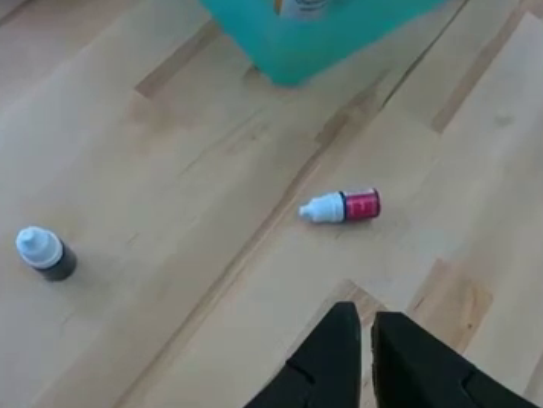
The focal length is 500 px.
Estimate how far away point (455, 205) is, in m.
0.329
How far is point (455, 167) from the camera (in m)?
0.340
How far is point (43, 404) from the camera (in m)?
0.244
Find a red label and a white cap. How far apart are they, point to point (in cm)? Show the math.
Red label: at (360, 202), depth ≈ 29.6 cm
White cap: at (38, 243), depth ≈ 23.0 cm
Gap in the image plane ≈ 15.7 cm
Depth gap = 29.6 - 23.0 = 6.6 cm
Distance = √(gap in the image plane² + depth gap²) = √(15.7² + 6.6²) = 17.0 cm
